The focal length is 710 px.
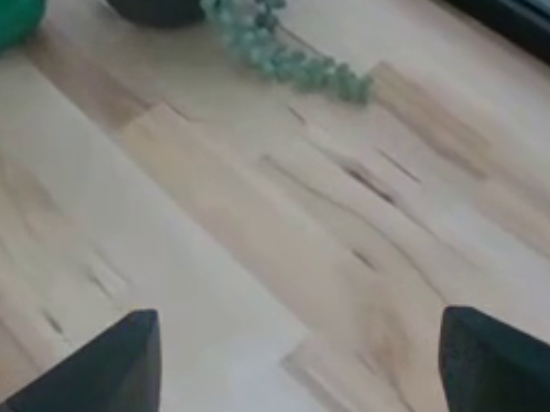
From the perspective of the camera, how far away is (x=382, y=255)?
337mm

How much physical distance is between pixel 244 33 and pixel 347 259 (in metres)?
0.14

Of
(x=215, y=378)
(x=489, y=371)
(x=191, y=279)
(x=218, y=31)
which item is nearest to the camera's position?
(x=489, y=371)

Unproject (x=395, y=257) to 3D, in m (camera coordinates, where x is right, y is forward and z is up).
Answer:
(0.056, 0.337, -0.024)

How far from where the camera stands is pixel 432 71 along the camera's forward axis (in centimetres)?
41.3

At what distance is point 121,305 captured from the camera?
1.016 ft

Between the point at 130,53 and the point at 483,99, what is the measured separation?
0.655 feet

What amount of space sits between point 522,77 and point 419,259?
146 millimetres

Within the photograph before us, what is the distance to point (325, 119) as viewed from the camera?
1.260 ft

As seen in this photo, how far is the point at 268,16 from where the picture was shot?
413mm

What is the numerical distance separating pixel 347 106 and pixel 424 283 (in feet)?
0.37

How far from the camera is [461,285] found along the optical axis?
1.085 ft

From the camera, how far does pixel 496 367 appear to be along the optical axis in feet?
0.29

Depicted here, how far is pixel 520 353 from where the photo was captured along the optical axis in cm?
8.8

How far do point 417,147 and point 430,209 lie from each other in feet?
0.13

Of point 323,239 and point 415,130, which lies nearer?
point 323,239

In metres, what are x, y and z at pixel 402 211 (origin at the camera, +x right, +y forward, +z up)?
(0.062, 0.352, -0.003)

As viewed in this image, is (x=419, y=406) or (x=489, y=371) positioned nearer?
(x=489, y=371)

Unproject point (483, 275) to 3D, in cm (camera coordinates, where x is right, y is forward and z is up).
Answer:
(9.6, 33.5, -3.2)

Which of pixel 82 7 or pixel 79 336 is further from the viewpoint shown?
pixel 82 7

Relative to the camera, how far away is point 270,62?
1.298ft

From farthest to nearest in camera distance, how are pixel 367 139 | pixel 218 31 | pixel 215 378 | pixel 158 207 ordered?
pixel 218 31 > pixel 367 139 > pixel 158 207 > pixel 215 378

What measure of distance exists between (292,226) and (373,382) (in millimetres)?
83
